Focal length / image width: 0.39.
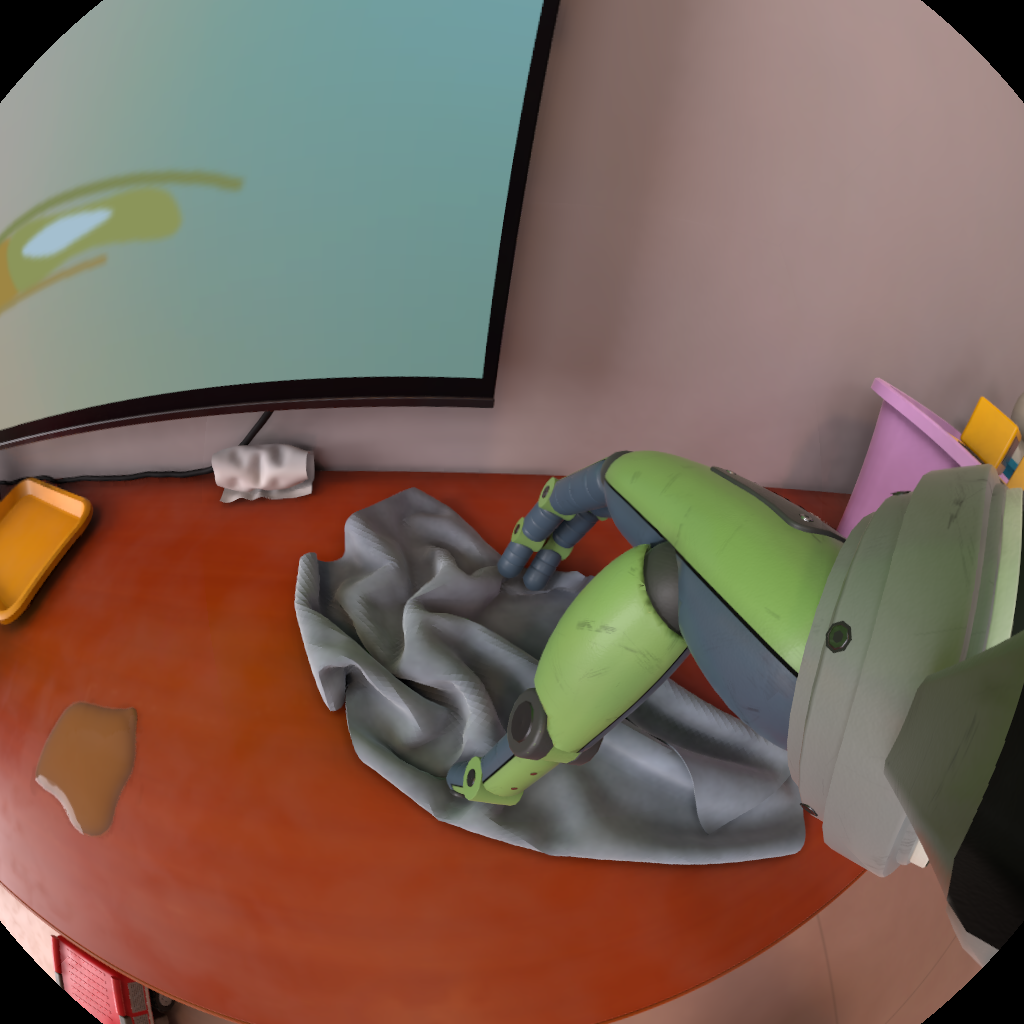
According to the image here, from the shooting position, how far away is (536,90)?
0.320 feet

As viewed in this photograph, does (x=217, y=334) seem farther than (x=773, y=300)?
No

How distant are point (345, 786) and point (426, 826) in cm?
3.9

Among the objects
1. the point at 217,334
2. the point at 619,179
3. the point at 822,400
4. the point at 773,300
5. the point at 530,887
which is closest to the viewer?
the point at 530,887

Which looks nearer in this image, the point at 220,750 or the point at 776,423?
the point at 220,750

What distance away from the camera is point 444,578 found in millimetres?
194

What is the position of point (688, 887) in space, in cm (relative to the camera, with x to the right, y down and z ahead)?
(7.9, 16.9, 10.7)

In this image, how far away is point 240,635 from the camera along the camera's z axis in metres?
0.173

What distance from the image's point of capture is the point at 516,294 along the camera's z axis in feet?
0.743

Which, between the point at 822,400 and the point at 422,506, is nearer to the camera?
the point at 422,506

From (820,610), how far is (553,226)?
245mm

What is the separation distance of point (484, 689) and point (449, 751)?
0.035 m

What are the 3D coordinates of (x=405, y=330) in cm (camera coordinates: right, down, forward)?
(-5.0, -8.5, 16.7)

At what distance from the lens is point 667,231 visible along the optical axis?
203 mm

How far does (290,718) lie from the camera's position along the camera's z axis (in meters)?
0.148

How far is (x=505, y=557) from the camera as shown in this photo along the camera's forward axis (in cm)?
21.2

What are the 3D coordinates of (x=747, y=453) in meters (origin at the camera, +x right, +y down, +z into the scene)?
(0.236, -0.059, 0.345)

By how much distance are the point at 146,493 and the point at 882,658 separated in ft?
1.337

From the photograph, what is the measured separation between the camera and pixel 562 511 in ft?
0.568

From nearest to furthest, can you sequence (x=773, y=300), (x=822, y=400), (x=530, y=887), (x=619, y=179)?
(x=530, y=887) < (x=619, y=179) < (x=773, y=300) < (x=822, y=400)

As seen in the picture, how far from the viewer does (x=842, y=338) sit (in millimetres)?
262

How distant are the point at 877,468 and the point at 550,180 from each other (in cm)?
35.0

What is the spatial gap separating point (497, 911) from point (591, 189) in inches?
14.56
